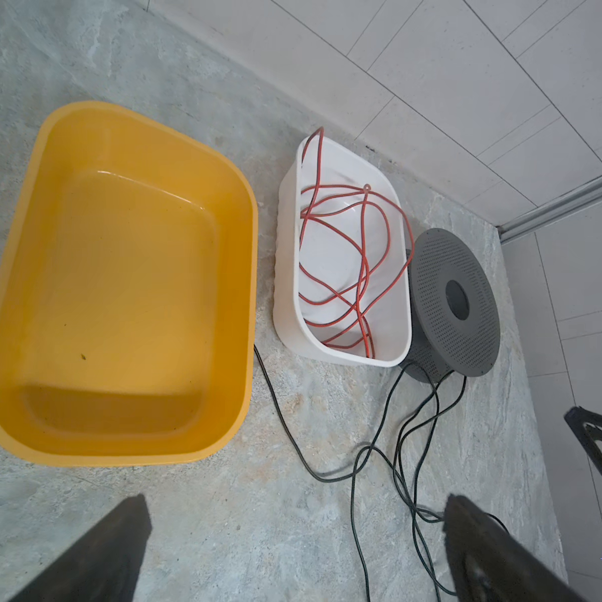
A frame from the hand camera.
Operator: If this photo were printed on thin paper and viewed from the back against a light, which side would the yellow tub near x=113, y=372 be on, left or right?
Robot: Right.
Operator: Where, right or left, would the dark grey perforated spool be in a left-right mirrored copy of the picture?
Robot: Left.
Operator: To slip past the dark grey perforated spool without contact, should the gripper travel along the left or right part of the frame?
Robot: Left.
